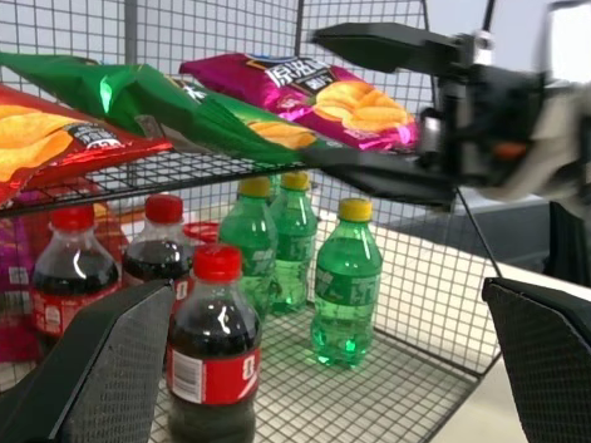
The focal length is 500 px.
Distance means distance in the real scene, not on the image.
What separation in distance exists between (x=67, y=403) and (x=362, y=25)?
0.744ft

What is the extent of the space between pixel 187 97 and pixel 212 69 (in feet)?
0.50

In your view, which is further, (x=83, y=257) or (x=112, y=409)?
(x=83, y=257)

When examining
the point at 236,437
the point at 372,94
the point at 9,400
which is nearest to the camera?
the point at 9,400

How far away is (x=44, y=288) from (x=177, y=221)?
0.10 m

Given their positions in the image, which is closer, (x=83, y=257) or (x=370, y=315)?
(x=83, y=257)

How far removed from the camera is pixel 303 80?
40.6 cm

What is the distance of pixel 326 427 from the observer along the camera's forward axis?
37.8cm

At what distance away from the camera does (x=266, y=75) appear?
0.39 meters

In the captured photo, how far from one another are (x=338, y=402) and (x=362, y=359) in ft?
0.22

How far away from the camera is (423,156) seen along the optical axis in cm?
25.2

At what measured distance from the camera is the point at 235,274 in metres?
0.30

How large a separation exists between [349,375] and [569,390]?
390mm

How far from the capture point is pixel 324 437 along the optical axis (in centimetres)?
36.7

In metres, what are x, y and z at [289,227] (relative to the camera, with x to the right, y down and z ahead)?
(-0.007, 0.007, 0.498)

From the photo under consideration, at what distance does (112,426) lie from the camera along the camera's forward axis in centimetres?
6.9

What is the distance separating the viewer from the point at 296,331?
0.51 metres

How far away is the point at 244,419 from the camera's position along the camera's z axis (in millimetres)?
312

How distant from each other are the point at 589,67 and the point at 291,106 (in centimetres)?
21.7

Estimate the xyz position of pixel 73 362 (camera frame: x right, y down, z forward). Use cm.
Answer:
(-3.0, 1.9, 6.6)

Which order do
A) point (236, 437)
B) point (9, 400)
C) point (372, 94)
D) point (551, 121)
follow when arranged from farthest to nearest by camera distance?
point (372, 94), point (236, 437), point (551, 121), point (9, 400)

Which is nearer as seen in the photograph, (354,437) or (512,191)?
(512,191)

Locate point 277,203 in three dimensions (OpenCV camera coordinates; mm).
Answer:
(-18, -17, 499)
